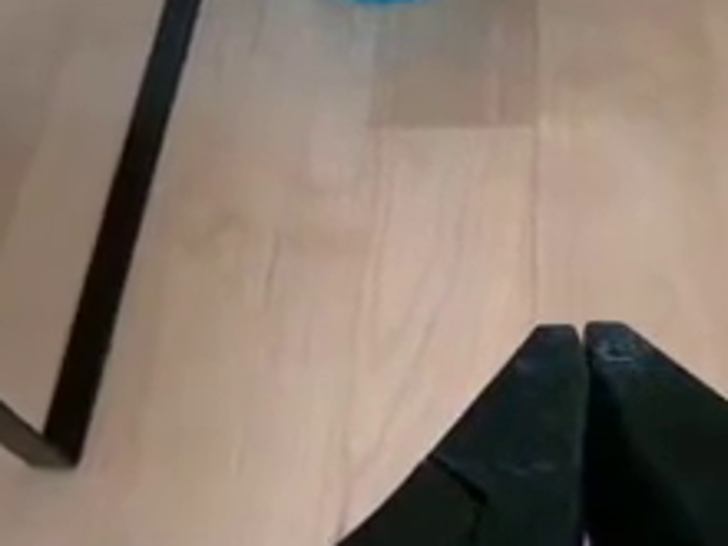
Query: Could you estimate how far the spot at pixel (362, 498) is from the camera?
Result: Approximately 24.9 cm.
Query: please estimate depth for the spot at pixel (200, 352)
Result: Approximately 27.4 cm.
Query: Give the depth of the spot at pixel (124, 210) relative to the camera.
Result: Approximately 29.8 cm.
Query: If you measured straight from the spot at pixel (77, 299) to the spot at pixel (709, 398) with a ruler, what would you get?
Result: Approximately 22.7 cm.
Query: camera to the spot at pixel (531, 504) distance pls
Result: Approximately 6.8 cm.
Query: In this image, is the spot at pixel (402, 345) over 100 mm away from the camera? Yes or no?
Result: Yes.
